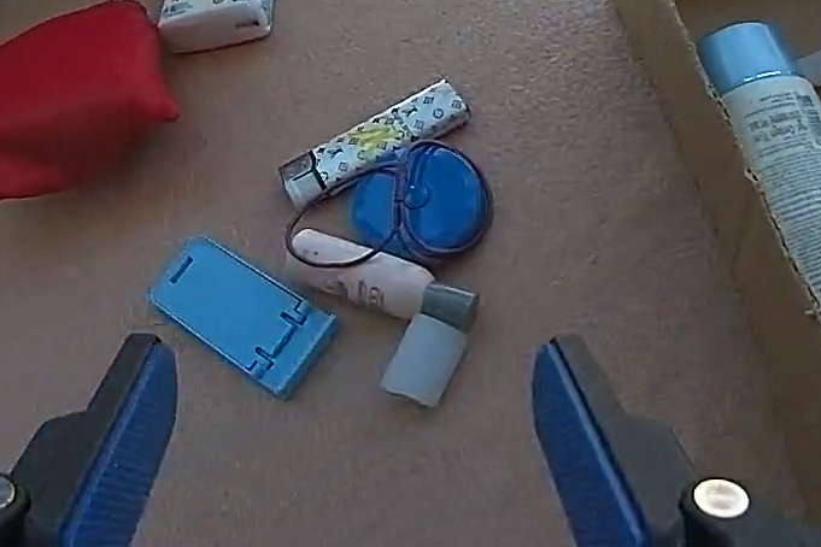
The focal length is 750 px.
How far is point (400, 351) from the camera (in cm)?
25.2
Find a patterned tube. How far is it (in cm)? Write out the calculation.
Position in the image: (379, 137)
Edges: (285, 190), (460, 97)
Size in pixels = sqrt((460 - 285)**2 + (190 - 97)**2) = 198 px
Physical size ~ 8.1 cm
Distance = focal length * physical size / size in pixels = 750 * 8.1 / 198 = 30.7 cm
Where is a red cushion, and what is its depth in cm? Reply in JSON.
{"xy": [59, 119], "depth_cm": 30.5}
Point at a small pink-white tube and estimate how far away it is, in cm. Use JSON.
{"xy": [361, 276], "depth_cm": 26.8}
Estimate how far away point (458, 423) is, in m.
0.24
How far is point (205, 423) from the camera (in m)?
0.27
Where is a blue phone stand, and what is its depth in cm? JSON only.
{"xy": [246, 312], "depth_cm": 28.4}
